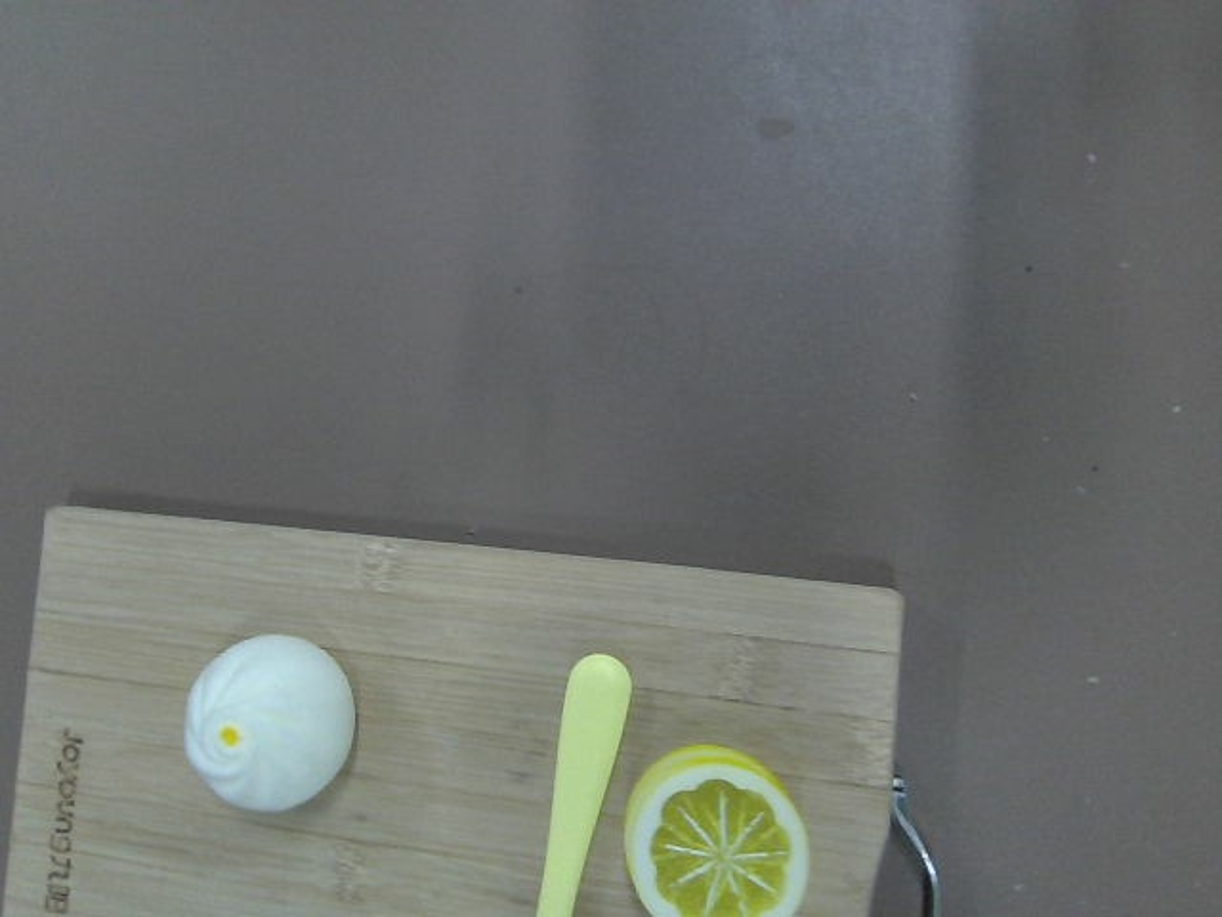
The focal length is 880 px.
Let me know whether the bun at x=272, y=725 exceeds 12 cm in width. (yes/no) No
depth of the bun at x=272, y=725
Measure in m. 0.294 m
